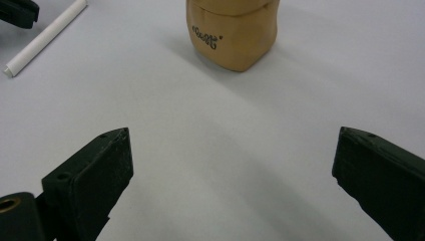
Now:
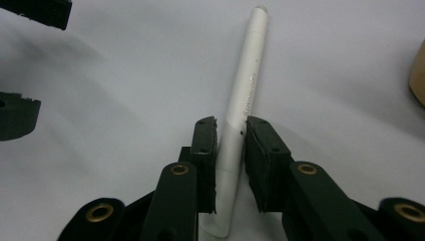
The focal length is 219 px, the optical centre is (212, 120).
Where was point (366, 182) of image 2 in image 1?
[154, 77]
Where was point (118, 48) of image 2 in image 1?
[75, 23]
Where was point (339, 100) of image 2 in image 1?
[164, 46]
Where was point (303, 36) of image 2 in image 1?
[167, 18]
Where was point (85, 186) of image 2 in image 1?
[39, 78]
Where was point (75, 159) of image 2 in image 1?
[38, 68]
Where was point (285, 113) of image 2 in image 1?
[137, 52]
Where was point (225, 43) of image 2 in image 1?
[127, 21]
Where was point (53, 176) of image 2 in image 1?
[27, 74]
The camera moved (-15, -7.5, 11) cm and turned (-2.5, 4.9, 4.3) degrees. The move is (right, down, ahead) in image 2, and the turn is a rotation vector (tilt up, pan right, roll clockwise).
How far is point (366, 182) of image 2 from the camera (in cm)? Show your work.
In image 1: (154, 77)
Lens distortion: small
Without the rotation = (154, 77) rotated by (2.5, -4.9, -4.3) degrees = (129, 71)
Disparity in x = 129 - 366 = -237 px
Pixels from centre = 129 - 212 = -83 px
Depth = (focal length * move right - pixels from centre * move ahead) / disparity = (219 * (-15) - (-83) * 11) / (-237) = (-3285 - (-913)) / (-237) = -2372 / (-237) = 10.0 cm
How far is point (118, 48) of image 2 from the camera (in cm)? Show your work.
In image 1: (75, 23)
Lens distortion: small
Without the rotation = (75, 23) rotated by (2.5, -4.9, -4.3) degrees = (36, 17)
Disparity in x = 36 - 118 = -82 px
Pixels from centre = 36 - 212 = -176 px
Depth = (focal length * move right - pixels from centre * move ahead) / disparity = (219 * (-15) - (-176) * 11) / (-82) = (-3285 - (-1936)) / (-82) = -1349 / (-82) = 16.5 cm
